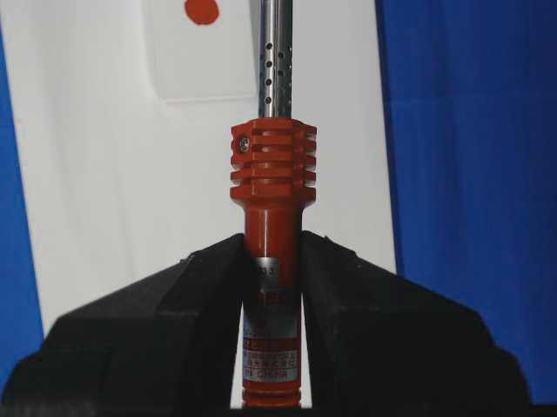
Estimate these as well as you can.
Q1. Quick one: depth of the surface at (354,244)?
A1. Approximately 37.0 cm.

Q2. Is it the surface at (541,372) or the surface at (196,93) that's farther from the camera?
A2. The surface at (541,372).

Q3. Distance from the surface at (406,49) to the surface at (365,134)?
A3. Approximately 6.2 cm.

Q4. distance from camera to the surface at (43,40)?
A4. Approximately 32.4 cm.

